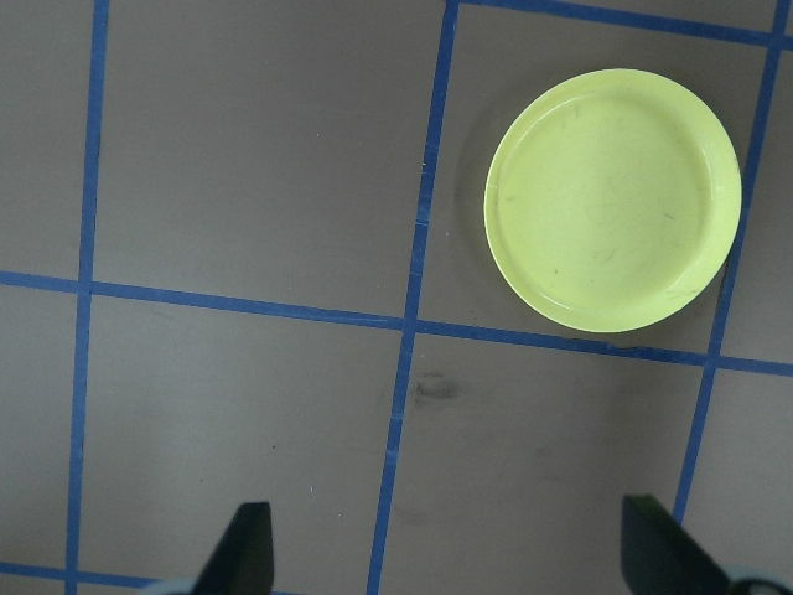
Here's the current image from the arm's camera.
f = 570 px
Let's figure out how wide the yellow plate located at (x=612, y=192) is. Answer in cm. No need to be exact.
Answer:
around 19 centimetres
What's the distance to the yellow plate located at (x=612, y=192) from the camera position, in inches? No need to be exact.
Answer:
around 17 inches
